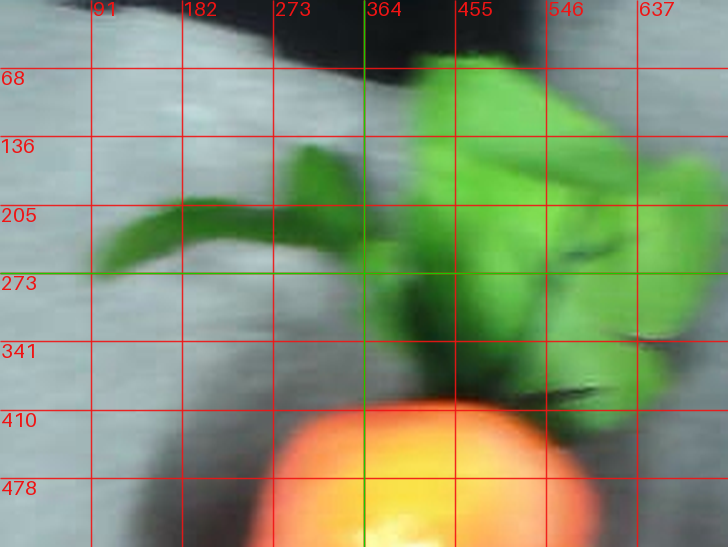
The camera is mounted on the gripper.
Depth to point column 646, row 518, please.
16 cm
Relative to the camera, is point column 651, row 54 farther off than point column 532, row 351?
yep
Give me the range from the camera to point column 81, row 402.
17 cm
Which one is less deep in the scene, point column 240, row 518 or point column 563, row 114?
point column 563, row 114
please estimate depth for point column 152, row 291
18 cm
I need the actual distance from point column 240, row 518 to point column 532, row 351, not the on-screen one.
5 cm
